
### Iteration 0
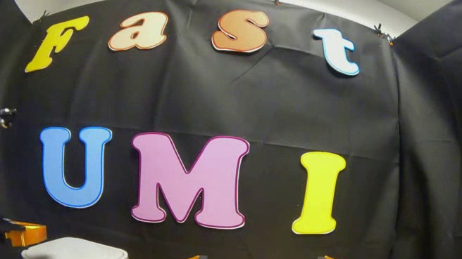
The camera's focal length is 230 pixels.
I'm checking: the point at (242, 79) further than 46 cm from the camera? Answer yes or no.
yes

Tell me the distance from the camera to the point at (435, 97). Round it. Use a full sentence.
The range from the camera to the point at (435, 97) is 57 cm.

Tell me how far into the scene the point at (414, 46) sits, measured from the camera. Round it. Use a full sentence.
The range from the camera to the point at (414, 46) is 69 cm.


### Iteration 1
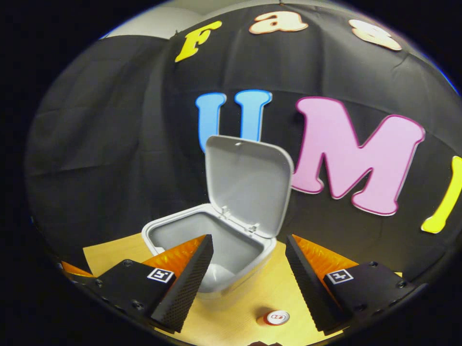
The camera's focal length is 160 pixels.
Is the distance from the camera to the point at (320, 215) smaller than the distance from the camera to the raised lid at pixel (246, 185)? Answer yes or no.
no

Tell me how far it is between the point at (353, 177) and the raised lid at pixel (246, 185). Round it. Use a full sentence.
distance from the point at (353, 177) to the raised lid at pixel (246, 185) is roughly 27 cm

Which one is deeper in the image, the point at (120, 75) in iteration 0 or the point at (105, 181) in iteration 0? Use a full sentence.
Depth comparison of the point at (105, 181) in iteration 0 and the point at (120, 75) in iteration 0: the farther is the point at (120, 75) in iteration 0.

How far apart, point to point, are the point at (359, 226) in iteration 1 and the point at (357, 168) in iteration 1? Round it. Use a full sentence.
Measured point to point, the point at (359, 226) in iteration 1 and the point at (357, 168) in iteration 1 are 20 cm apart.


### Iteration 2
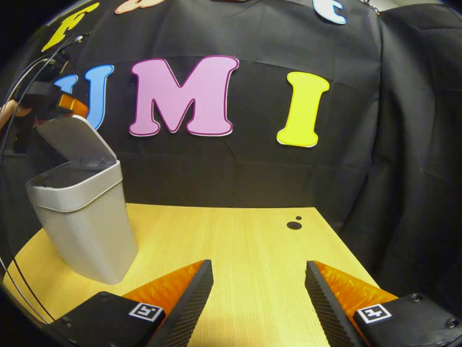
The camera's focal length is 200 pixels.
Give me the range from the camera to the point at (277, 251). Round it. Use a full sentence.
In this image, the depth of the point at (277, 251) is roughly 51 cm.

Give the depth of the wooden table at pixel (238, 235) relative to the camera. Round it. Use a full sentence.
The camera sees the wooden table at pixel (238, 235) at a depth of 59 cm.

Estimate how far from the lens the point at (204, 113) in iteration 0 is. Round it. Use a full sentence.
The z-distance from the camera to the point at (204, 113) in iteration 0 is 66 cm.


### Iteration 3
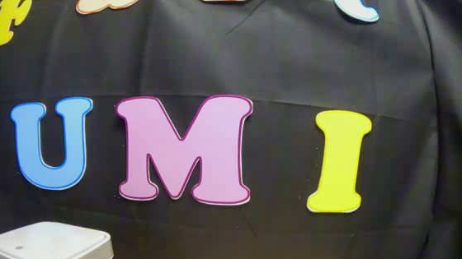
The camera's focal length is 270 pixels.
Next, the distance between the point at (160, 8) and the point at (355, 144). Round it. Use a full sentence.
From the point at (160, 8) to the point at (355, 144) it is 68 cm.

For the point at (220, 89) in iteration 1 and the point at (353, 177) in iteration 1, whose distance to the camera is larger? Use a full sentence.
Between the point at (220, 89) in iteration 1 and the point at (353, 177) in iteration 1, the one lying at greater depth is the point at (220, 89) in iteration 1.

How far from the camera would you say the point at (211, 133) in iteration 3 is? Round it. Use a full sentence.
The range from the camera to the point at (211, 133) in iteration 3 is 62 cm.

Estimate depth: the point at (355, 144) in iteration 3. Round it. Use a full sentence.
The distance between the lens and the point at (355, 144) in iteration 3 is 63 cm.

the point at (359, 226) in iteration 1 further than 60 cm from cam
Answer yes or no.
no

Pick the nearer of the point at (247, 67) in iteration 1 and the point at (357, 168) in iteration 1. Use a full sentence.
Of the point at (247, 67) in iteration 1 and the point at (357, 168) in iteration 1, nearest the camera position is the point at (357, 168) in iteration 1.

